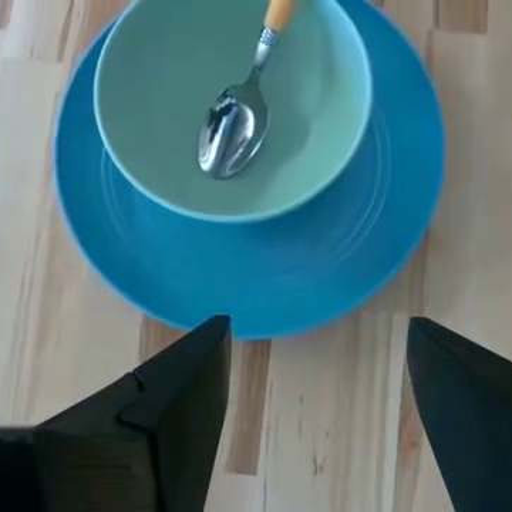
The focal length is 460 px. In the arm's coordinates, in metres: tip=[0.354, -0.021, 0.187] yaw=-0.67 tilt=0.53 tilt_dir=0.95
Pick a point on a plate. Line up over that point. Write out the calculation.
Plate: pixel (280, 272)
Spot straight below the gripper: (311, 343)
Error right in the image ≈ -0.020 m
Error up in the image ≈ 0.046 m
Image right, in the arm's axes = (cos(yaw), sin(yaw)) = (cos(-0.67), sin(-0.67)) = (0.784, -0.621)
Image up, in the arm's axes = (-sin(yaw), cos(yaw)) = (0.621, 0.784)
Move = error right × image right + error up × image up = -0.020 × (0.784, -0.621) + 0.046 × (0.621, 0.784) = (0.013, 0.048) m
Goal = tip + move = (0.354, -0.021) + (0.013, 0.048) = (0.367, 0.027) m
Length of the move = √(0.013² + 0.048²) = 0.050 m
Lined up before the move (within 0.02 m)? 0.050 ≥ 0.02, so no
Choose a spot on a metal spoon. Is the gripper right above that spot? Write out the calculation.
Metal spoon: pixel (233, 128)
Spot straight below the gripper: (311, 343)
Error right in the image ≈ -0.046 m
Error up in the image ≈ 0.128 m
Image right, in the arm's axes = (cos(yaw), sin(yaw)) = (cos(-0.67), sin(-0.67)) = (0.784, -0.621)
Image up, in the arm's axes = (-sin(yaw), cos(yaw)) = (0.621, 0.784)
Move = error right × image right + error up × image up = -0.046 × (0.784, -0.621) + 0.128 × (0.621, 0.784) = (0.043, 0.129) m
Goal = tip + move = (0.354, -0.021) + (0.043, 0.129) = (0.397, 0.108) m
Length of the move = √(0.043² + 0.129²) = 0.136 m
Lined up (within 0.02 m)? 0.136 ≥ 0.02, so no
